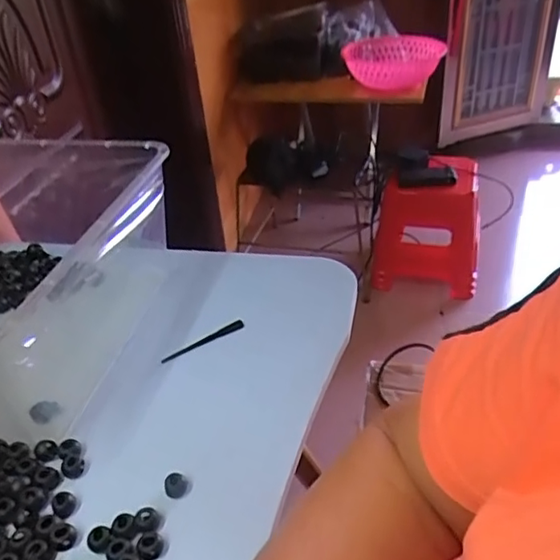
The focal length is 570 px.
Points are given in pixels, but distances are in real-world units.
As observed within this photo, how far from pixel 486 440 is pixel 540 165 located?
2.524 m

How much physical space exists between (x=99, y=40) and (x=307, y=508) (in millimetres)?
1533

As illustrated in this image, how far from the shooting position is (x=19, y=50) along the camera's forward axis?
1199mm

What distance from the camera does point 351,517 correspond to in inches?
11.19

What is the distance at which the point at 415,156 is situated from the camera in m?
1.680

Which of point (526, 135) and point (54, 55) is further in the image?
point (526, 135)

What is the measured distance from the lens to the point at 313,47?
2709 mm

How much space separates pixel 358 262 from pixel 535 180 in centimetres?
114.0

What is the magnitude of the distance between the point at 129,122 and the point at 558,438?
5.434ft

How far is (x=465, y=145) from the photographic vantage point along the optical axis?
8.037ft

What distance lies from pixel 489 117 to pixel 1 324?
2.289 metres

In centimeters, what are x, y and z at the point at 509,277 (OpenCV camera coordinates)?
(86.0, -1.1, 213.4)

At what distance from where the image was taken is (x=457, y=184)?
61.12 inches

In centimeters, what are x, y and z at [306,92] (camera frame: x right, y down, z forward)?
(9.6, -68.9, 208.9)

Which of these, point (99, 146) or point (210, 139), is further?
point (210, 139)

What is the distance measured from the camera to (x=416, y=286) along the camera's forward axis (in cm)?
176.7

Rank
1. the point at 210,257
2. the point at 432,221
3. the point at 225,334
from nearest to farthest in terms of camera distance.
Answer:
the point at 225,334 → the point at 210,257 → the point at 432,221

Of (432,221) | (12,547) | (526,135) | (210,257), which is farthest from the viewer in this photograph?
(526,135)

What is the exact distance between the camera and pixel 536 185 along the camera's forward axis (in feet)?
8.211

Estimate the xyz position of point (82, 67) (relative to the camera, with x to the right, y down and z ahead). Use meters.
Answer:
(-0.522, -0.560, 1.501)

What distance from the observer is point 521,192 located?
2359 mm

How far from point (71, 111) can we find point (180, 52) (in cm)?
45.7

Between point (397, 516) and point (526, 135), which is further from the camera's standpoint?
point (526, 135)
